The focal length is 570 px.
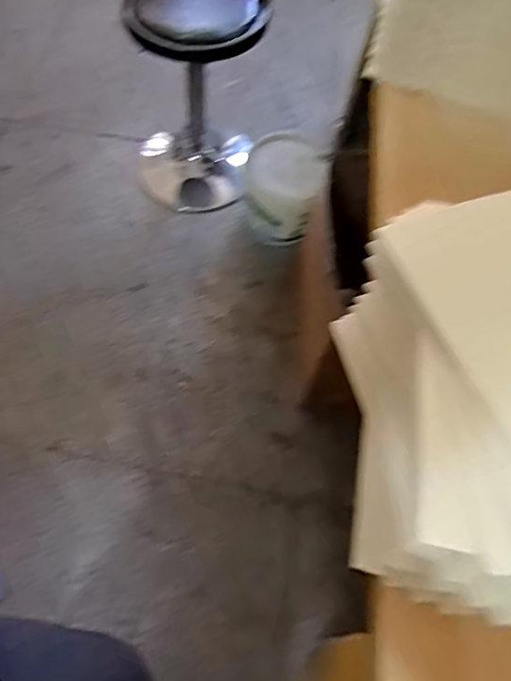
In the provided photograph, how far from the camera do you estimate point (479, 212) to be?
0.464 m

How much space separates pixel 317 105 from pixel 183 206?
0.787 metres

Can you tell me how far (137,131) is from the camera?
196.3 cm

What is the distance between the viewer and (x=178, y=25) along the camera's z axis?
1276 millimetres

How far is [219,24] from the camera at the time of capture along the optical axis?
1.304 meters

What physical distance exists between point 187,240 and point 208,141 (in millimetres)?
352

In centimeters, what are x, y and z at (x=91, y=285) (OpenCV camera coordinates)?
(-48.2, -17.0, 163.0)

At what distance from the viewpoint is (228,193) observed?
1791 mm

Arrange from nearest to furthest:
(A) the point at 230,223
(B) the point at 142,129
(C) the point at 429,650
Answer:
(C) the point at 429,650 < (A) the point at 230,223 < (B) the point at 142,129

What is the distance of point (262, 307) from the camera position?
65.19 inches

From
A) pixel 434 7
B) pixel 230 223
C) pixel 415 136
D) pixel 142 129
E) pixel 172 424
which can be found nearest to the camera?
pixel 434 7

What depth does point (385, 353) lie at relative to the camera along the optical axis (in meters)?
0.602

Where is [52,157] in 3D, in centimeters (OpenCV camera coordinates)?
(-69.5, -62.8, 182.2)

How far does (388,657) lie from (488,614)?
0.339ft

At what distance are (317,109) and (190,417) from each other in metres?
1.353

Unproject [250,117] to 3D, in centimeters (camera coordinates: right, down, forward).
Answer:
(-2.1, -89.1, 214.4)

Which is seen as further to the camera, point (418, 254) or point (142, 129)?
point (142, 129)

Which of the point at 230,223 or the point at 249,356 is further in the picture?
the point at 230,223

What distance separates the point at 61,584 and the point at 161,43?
1273 millimetres

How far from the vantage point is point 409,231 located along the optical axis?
0.466 meters

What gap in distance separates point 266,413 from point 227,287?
38.9 cm

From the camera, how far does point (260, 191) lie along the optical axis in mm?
1633

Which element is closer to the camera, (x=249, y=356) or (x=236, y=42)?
(x=236, y=42)
